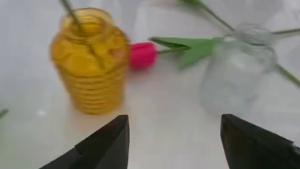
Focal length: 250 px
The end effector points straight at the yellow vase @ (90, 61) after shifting 2.5 inches to the left and 0.1 inches up.
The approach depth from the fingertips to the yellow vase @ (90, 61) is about 4.4 inches.
